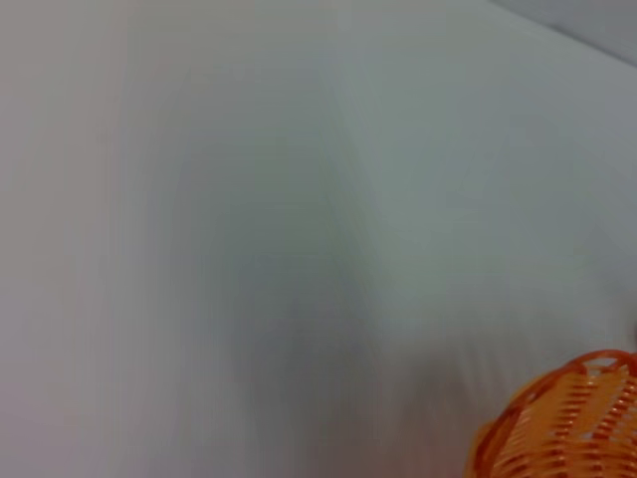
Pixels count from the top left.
Compare the depth of pixel (546, 40) and pixel (333, 345); which is closer to the camera?
Answer:
pixel (333, 345)
What's the distance from my viewpoint to pixel (410, 183) (cm)?
Answer:
31.3 cm
What's the camera depth reading for pixel (110, 121) (cm)?
Answer:
22.4 cm
